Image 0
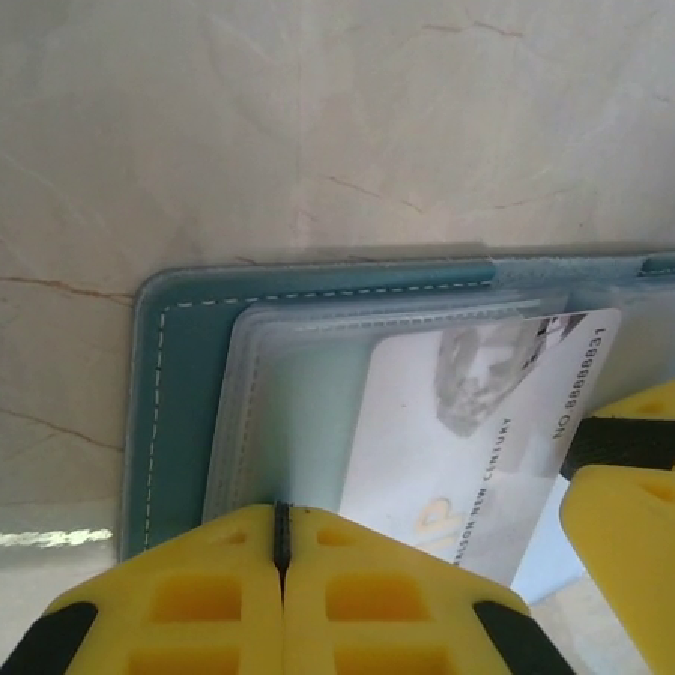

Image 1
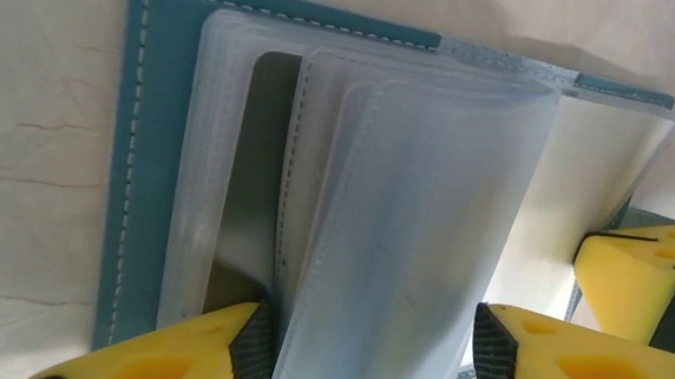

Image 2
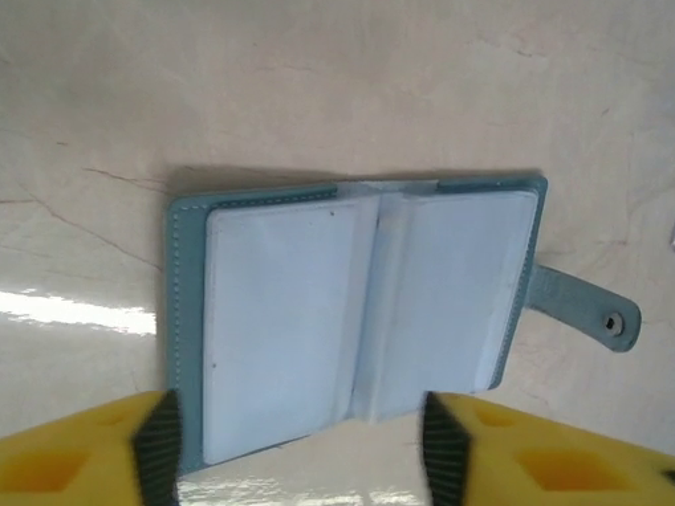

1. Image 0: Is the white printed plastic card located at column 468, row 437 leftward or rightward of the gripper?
right
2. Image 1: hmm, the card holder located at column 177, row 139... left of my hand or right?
Left!
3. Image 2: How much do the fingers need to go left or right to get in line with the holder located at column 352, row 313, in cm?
1.9cm right.
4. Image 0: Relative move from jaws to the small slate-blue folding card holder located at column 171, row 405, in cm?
Travel 1.5cm left, 2.6cm up and 0.1cm back.
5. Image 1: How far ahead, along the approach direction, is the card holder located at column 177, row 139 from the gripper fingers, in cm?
The card holder located at column 177, row 139: 0.7cm.
